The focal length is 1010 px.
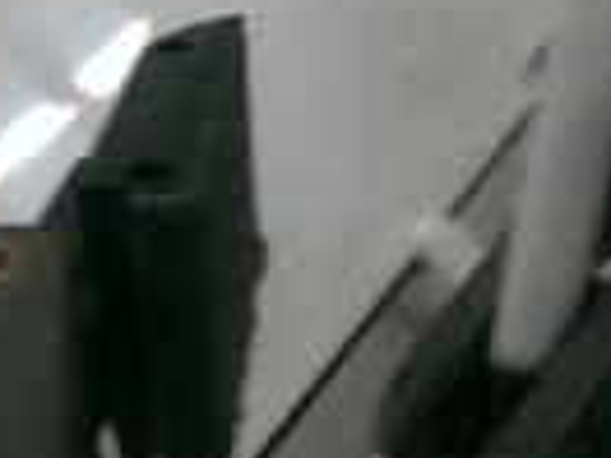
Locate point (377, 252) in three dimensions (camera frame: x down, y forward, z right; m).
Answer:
(0.005, 0.244, 0.018)

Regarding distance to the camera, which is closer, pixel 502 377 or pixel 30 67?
pixel 502 377

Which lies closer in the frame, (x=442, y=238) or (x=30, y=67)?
(x=30, y=67)

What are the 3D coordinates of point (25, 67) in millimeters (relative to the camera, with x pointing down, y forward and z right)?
(-35, 221, -60)

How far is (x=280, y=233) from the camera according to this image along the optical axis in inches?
9.23

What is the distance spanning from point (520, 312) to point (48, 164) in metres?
0.122

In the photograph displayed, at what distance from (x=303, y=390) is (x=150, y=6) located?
0.096 meters

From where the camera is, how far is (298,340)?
0.228 metres

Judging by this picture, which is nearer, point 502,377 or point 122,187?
point 122,187

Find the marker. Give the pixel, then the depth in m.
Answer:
(590, 80), 0.121 m

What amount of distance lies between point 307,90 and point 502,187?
85mm

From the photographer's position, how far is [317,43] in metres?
0.254

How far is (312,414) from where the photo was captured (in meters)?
0.259

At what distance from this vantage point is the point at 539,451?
0.122 meters

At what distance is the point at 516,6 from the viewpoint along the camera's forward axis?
11.41 inches

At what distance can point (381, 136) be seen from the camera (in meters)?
0.255

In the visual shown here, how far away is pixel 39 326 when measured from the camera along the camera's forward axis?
0.233 ft
